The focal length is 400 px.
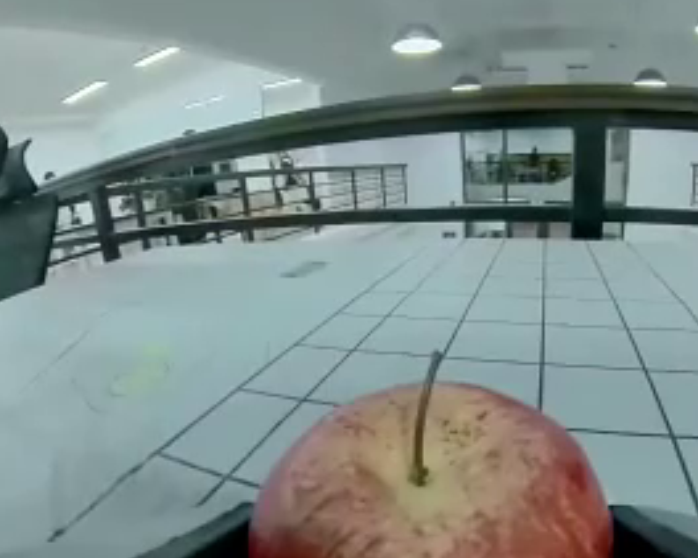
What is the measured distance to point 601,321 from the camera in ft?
0.901

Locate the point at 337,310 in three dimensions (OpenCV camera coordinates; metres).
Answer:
(-0.012, 0.030, 0.378)

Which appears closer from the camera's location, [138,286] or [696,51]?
[138,286]

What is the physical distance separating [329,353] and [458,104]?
600mm

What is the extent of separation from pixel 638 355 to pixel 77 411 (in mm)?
380

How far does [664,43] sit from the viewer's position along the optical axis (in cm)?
409.3

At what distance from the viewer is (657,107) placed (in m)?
0.534

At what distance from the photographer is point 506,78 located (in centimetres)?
532.1

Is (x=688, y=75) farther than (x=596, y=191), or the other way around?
(x=688, y=75)

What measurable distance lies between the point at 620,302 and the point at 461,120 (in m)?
0.524

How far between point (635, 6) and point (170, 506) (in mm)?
6173

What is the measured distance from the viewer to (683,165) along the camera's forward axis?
473.4 cm

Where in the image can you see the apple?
[429, 556]

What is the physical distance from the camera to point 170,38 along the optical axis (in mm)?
3197

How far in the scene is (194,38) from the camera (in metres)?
3.378

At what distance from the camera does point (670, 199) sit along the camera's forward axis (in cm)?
508.7

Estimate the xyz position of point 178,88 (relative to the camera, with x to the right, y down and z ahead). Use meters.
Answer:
(-2.749, -2.975, 6.002)

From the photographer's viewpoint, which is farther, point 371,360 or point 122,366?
point 122,366
